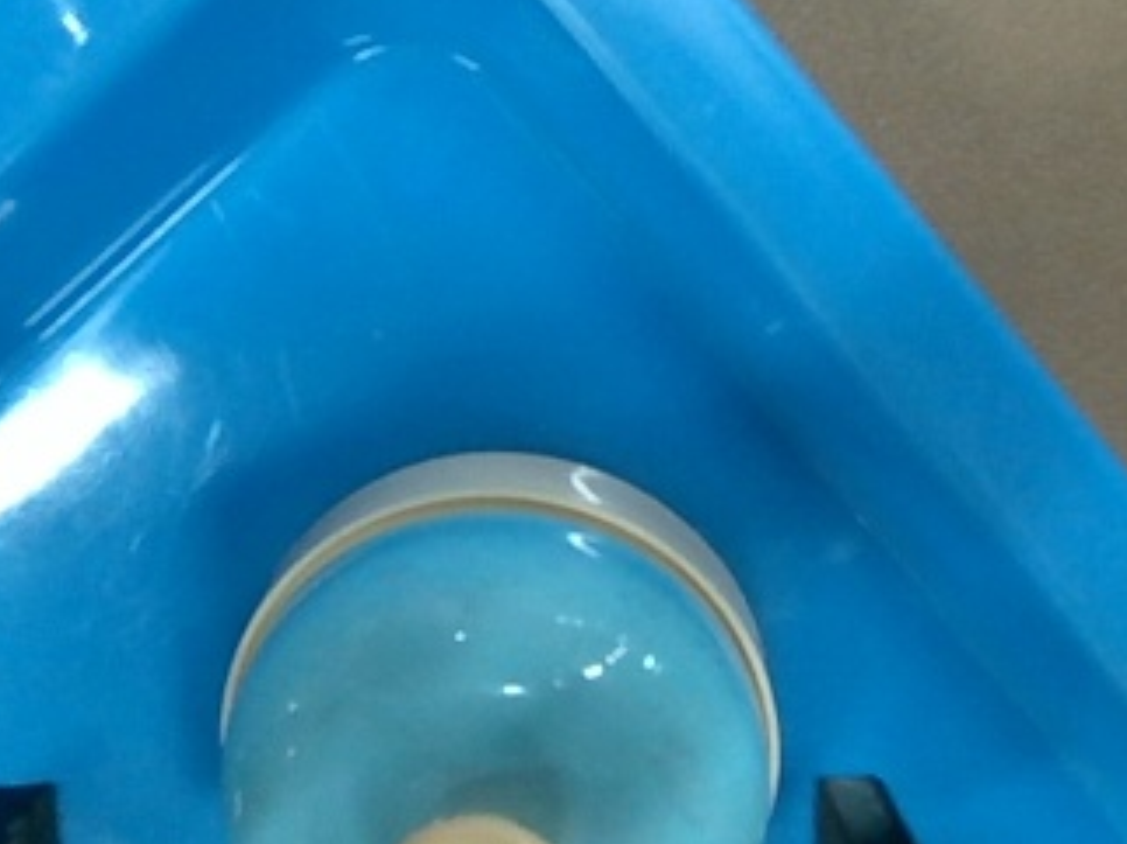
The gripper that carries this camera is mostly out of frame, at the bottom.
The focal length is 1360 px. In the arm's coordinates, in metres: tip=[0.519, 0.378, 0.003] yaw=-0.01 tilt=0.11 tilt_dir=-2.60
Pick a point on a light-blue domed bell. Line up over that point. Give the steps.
Light-blue domed bell: at (502, 751)
Going straight down, the gripper lands at: (436, 810)
Offset right in the image ≈ 0.011 m
Offset up in the image ≈ 0.024 m
Image right, in the arm's axes = (cos(yaw), sin(yaw)) = (cos(-0.01), sin(-0.01)) = (1.000, -0.010)
Image up, in the arm's axes = (-sin(yaw), cos(yaw)) = (0.010, 1.000)
Move = offset right · image right + offset up · image up = 0.011 · (1.000, -0.010) + 0.024 · (0.010, 1.000) = (0.011, 0.024) m
Target = tip + move = (0.519, 0.378) + (0.011, 0.024) = (0.530, 0.402) m
Distance to move = √(0.011² + 0.024²) = 0.026 m
Lined up before moving (within 0.02 m)? 0.026 ≥ 0.02, so no
